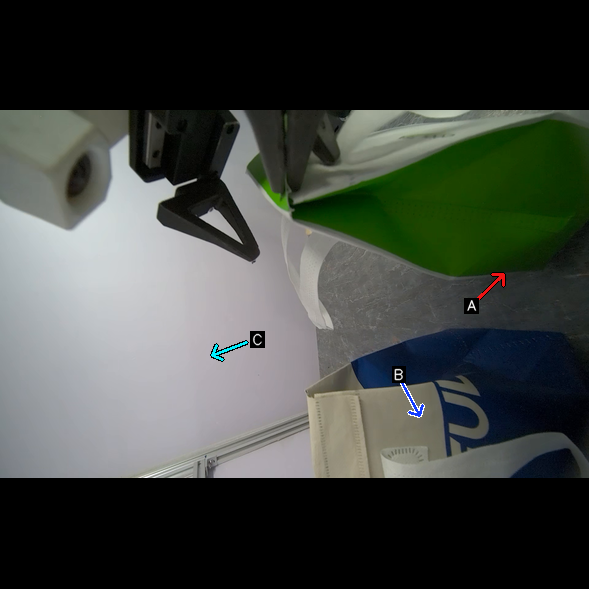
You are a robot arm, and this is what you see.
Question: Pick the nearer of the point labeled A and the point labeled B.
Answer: the point labeled B

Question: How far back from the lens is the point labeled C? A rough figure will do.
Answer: 619 millimeters

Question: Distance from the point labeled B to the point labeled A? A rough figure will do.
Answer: 206 millimeters

